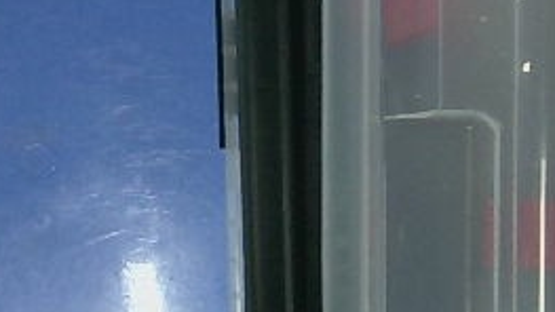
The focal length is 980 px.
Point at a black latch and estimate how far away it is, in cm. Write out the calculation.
Location: (273, 247)
Opposite edges: (241, 256), (319, 255)
Size in the image = √((319 - 241)² + (256 - 255)²) = 78 px
Real size ≈ 2.4 cm
Distance = focal length × real size / size in the image = 980 × 2.4 / 78 = 30.2 cm
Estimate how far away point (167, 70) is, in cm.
46.3
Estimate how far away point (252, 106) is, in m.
0.295
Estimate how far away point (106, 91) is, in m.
0.463
